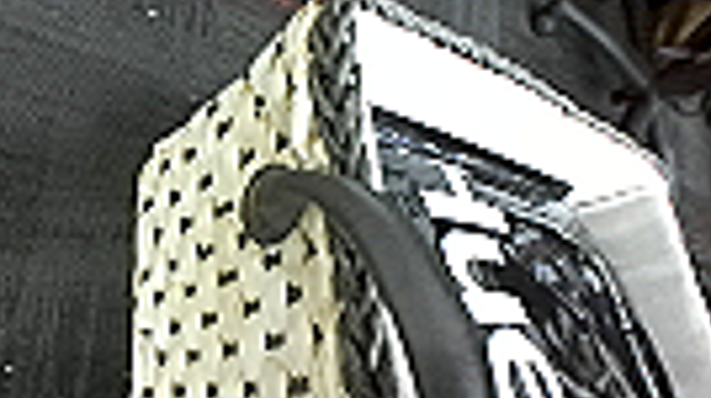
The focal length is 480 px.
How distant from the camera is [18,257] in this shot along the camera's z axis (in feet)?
1.398

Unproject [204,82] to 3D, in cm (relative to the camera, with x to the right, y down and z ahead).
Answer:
(-18.8, -14.5, 58.3)

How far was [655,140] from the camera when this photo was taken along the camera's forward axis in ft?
4.104

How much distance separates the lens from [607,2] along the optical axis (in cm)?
143.4

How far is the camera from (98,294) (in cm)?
46.9

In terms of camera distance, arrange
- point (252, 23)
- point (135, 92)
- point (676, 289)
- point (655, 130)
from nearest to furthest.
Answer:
point (676, 289)
point (135, 92)
point (252, 23)
point (655, 130)

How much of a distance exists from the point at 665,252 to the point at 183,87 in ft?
1.710

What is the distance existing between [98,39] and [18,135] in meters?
0.137

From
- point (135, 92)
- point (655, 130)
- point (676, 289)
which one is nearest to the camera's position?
point (676, 289)

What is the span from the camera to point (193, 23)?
23.03 inches

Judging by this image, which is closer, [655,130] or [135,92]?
[135,92]

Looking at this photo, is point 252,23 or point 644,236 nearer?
point 644,236

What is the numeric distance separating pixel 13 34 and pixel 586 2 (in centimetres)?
139.2

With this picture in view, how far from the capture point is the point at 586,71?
1329 millimetres

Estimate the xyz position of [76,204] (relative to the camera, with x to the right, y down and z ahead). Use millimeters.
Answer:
(-286, 5, 467)

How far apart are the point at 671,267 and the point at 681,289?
19 millimetres

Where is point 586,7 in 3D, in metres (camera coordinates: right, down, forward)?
(0.621, -0.516, 1.361)

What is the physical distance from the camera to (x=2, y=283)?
41.5 cm

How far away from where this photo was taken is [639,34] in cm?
130.7

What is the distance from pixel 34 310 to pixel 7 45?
26.1cm

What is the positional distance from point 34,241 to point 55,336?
0.096 metres

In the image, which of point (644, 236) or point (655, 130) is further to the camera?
point (655, 130)

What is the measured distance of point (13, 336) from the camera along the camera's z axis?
0.414m
